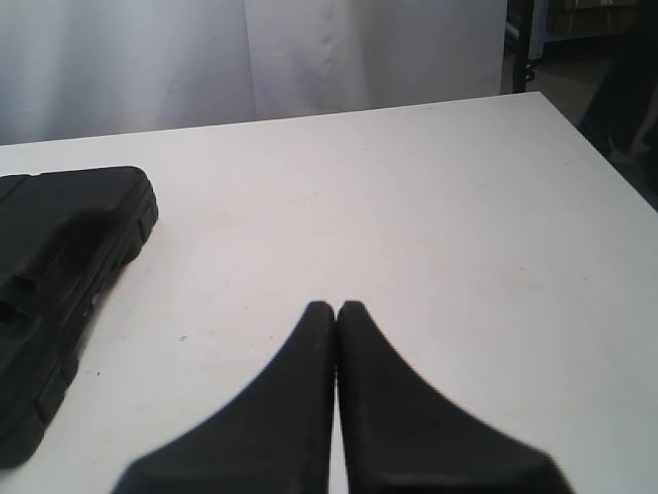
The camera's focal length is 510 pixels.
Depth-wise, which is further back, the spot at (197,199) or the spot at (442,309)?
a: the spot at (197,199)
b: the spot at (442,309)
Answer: a
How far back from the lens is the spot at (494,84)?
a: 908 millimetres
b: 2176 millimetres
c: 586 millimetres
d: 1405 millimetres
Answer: a
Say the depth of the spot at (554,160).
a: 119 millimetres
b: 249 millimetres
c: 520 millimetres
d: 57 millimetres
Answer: c
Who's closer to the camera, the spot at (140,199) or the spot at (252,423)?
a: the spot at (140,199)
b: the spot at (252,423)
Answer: b
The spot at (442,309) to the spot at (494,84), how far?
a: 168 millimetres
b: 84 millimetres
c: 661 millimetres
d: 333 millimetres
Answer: c
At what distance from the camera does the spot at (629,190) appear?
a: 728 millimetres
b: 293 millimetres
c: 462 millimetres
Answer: c
